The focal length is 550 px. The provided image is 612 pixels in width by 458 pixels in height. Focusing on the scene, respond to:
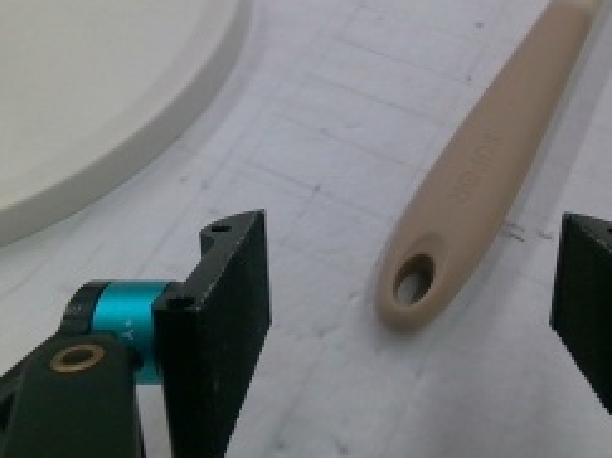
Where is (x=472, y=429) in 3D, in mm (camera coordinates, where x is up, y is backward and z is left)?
(-47, -126, -39)

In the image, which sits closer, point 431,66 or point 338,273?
point 338,273

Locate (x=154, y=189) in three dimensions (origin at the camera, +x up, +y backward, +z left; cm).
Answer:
(1.2, -16.9, 4.5)

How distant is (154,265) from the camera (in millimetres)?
156

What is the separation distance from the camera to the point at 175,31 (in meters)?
0.187

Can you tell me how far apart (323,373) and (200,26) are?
122 millimetres

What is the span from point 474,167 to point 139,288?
0.095 metres

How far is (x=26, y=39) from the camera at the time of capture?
19.0 cm

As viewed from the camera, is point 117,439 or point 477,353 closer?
point 117,439

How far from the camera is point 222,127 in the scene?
0.179 metres

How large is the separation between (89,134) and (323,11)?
0.095 meters

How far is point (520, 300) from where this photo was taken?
0.459 ft

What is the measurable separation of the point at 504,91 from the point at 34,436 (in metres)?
0.145

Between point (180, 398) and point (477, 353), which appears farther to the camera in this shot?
point (477, 353)

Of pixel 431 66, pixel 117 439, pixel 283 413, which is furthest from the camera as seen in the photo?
pixel 431 66

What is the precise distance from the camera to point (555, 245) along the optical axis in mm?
147

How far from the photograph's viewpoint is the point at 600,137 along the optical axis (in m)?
0.163

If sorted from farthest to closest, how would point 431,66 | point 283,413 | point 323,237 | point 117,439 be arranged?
point 431,66, point 323,237, point 283,413, point 117,439

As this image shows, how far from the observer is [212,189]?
16.7cm

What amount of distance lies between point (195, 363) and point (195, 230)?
0.090 meters

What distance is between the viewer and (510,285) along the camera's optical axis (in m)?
0.142

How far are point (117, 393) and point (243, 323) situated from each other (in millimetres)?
29

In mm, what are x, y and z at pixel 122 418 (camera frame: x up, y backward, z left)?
(-20, -59, 19)
